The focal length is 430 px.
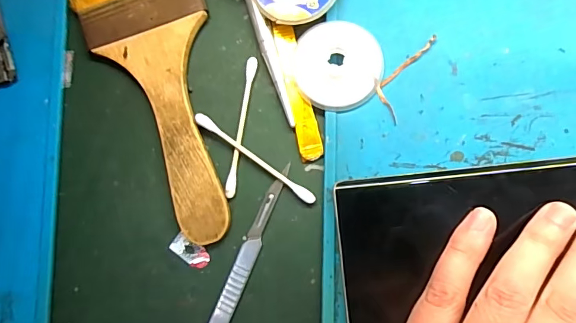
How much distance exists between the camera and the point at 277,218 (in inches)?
8.29

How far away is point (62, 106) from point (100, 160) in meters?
0.034

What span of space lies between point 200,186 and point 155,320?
68 millimetres

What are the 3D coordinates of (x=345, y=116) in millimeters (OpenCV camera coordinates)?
(29, -22, 209)

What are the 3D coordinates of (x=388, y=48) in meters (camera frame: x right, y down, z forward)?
(0.051, -0.056, 0.210)

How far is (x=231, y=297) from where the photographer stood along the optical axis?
0.686 ft

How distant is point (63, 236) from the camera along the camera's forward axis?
0.223 meters

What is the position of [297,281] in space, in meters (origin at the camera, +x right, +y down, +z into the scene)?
(0.005, 0.057, 0.206)

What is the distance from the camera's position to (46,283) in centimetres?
21.8

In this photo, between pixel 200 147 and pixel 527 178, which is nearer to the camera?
pixel 527 178

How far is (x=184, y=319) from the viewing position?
0.689 ft

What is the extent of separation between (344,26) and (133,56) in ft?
0.355

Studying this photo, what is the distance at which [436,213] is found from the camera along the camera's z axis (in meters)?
0.190

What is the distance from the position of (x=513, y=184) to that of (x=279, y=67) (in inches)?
4.87

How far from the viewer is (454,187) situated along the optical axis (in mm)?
190

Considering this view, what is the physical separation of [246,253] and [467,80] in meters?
0.137

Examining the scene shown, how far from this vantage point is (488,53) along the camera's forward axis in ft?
0.667

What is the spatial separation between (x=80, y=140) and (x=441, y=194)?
0.594 feet

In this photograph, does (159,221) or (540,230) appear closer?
(540,230)

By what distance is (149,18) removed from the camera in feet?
0.733
